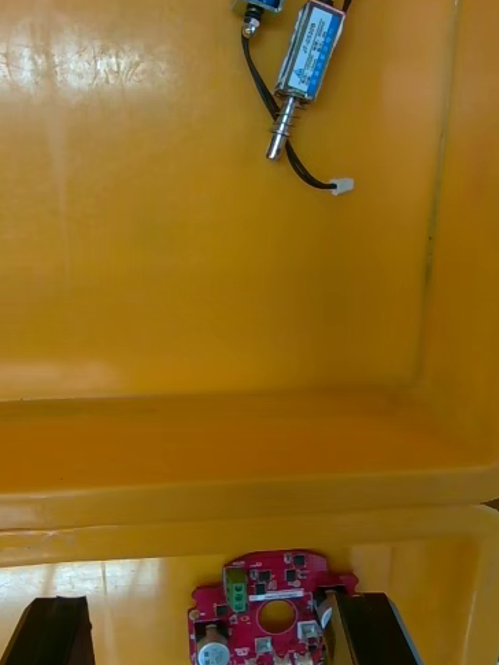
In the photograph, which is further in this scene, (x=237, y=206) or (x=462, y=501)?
(x=237, y=206)

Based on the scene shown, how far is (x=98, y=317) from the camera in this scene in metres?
0.222

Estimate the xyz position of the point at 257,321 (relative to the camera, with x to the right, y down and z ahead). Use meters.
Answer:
(0.003, -0.004, 0.233)

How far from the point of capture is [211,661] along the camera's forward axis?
253mm

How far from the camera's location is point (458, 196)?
0.710 feet

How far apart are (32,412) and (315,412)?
0.121m

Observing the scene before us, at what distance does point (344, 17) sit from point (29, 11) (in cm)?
11.0

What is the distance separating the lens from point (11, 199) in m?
0.205

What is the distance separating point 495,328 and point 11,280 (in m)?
0.185

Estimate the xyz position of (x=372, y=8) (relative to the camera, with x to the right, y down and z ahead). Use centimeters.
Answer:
(4.5, -11.9, 20.5)

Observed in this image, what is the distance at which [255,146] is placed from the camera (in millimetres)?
213

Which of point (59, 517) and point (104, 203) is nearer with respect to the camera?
point (59, 517)

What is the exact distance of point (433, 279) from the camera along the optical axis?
0.775 ft

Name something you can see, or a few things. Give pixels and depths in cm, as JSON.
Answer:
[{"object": "circuit board", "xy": [270, 631], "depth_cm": 27.2}]

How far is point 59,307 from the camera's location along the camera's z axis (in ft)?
0.718

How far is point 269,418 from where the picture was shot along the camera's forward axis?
0.725 ft

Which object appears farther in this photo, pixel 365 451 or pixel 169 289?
pixel 169 289

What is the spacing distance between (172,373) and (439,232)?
12.7 cm
